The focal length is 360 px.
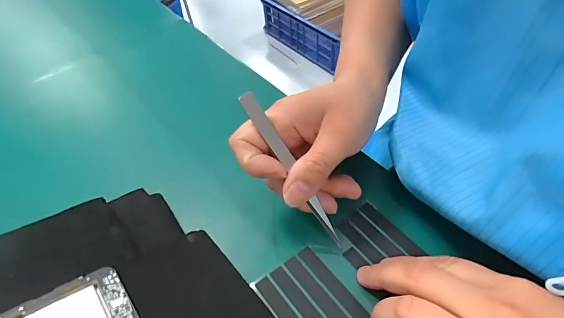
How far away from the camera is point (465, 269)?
19.3cm

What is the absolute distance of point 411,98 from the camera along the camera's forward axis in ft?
0.92

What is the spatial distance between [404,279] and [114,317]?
0.502 ft

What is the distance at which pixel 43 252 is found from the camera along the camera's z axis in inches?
8.01

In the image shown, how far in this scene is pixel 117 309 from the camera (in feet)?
0.59

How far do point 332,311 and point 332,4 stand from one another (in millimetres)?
1564

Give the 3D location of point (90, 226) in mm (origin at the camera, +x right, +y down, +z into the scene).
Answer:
(-117, 42, 221)

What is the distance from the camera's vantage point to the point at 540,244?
17.4 cm

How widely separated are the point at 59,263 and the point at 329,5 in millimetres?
1584

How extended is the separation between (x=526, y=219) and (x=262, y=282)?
0.16m

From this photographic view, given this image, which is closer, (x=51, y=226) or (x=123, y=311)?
(x=123, y=311)

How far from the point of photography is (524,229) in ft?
0.59

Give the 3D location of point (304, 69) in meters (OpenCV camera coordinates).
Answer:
(0.102, -0.397, 1.598)

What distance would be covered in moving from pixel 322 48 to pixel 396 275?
1400mm

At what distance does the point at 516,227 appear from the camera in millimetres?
182

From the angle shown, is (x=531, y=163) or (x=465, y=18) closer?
(x=531, y=163)

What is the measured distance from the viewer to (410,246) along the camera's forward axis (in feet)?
0.82

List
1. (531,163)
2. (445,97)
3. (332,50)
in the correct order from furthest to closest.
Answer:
1. (332,50)
2. (445,97)
3. (531,163)

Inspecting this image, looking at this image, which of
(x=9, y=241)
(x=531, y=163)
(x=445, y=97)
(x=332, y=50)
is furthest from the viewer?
(x=332, y=50)

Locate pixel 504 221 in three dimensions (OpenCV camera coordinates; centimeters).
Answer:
(11.8, 3.3, 18.7)

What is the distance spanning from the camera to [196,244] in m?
0.22

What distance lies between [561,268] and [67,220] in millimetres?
271
